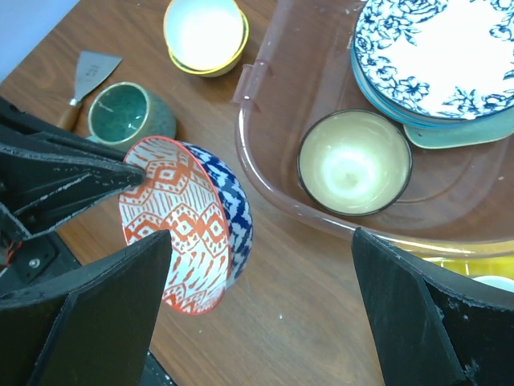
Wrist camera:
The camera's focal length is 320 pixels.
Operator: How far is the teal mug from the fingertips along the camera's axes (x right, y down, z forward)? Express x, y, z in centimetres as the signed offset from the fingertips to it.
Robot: -20.2, -14.4, 31.9
